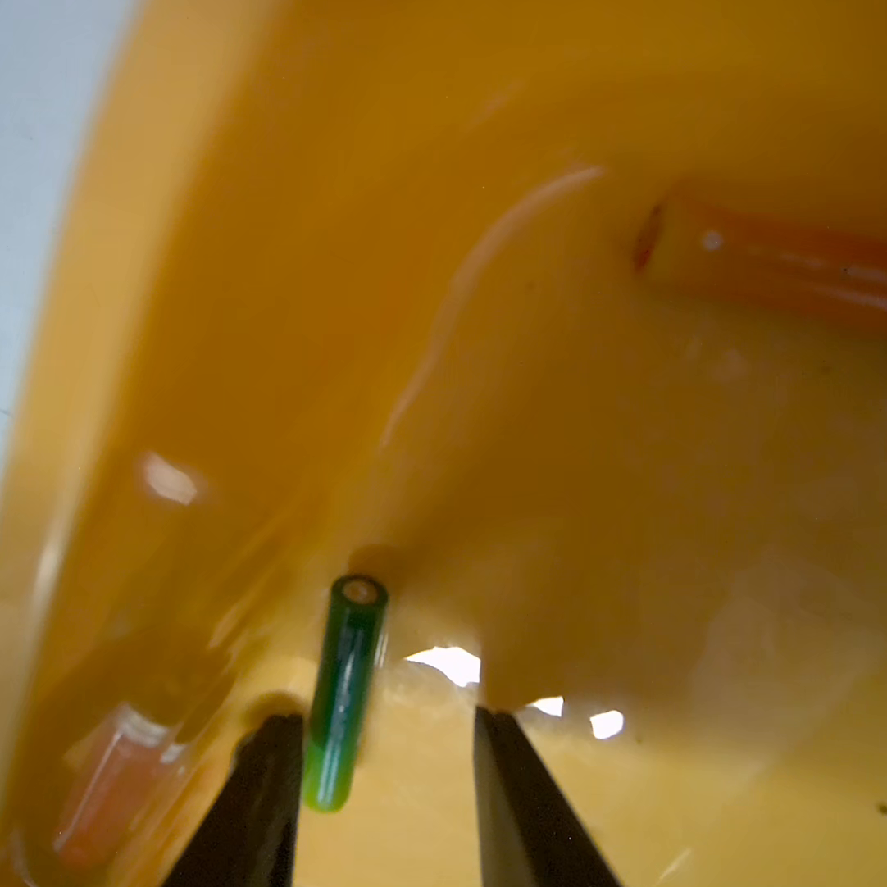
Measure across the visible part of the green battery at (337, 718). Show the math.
Real size ≈ 4.7 cm
Endpoints: (320, 812), (364, 575)
Apparent size = sqrt((364 - 320)^2 + (812 - 575)^2) = 241 px
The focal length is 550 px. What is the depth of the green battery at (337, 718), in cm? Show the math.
Depth = focal length * real size / apparent size = 550 * 4.7 / 241 = 10.7 cm
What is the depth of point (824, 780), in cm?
9.7
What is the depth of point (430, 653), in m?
0.104
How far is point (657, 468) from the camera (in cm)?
8.9
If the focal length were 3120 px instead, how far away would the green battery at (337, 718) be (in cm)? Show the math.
Depth = focal length * real size / apparent size = 3120 * 4.7 / 241 = 60.8 cm
